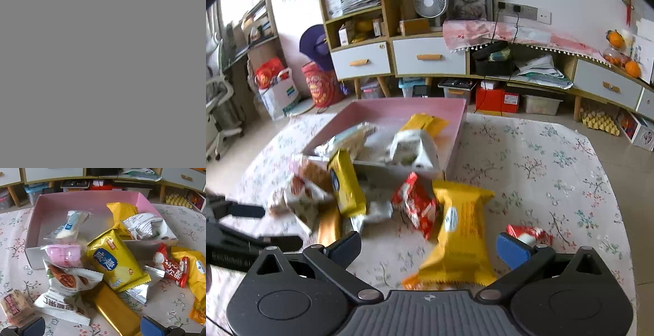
1. How much farther into the scene does the yellow pack at (123, 211) lie than the pale bar at (69, 225)? Roughly is fine.
about 0.06 metres
2. Please report the distance between the lens and the pink box at (58, 202). Roughly is fine.
about 0.36 metres
3. Looking at this photo, what's the depth of the white pack at (144, 225)? Roughly is fine.
about 0.24 metres
